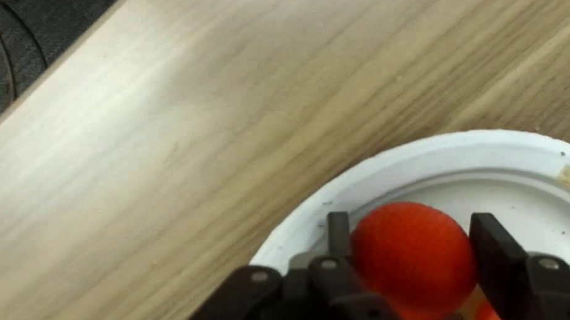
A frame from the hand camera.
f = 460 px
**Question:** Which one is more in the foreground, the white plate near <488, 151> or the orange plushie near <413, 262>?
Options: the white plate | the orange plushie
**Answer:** the orange plushie

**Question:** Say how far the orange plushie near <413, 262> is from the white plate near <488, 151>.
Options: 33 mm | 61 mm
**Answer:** 61 mm

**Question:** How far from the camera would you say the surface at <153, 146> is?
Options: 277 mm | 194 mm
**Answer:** 194 mm

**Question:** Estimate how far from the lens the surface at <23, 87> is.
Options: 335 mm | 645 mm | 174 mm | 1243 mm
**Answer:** 1243 mm

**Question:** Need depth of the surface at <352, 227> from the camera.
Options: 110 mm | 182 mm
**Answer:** 182 mm

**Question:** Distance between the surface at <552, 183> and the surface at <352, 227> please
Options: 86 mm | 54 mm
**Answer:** 86 mm

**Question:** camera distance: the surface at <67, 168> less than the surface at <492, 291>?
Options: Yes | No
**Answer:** No

